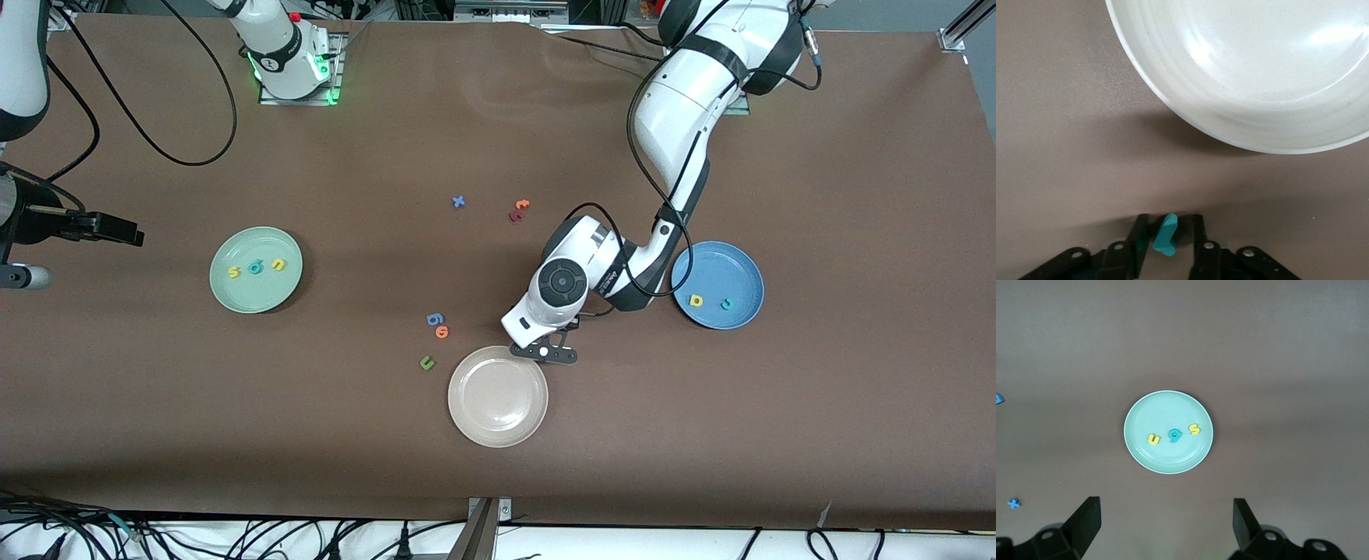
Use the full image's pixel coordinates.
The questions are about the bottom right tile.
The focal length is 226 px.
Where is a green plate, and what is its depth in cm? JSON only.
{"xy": [1169, 458], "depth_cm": 54.3}
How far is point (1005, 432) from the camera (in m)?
0.532
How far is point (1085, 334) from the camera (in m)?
0.464
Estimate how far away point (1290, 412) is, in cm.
50.9
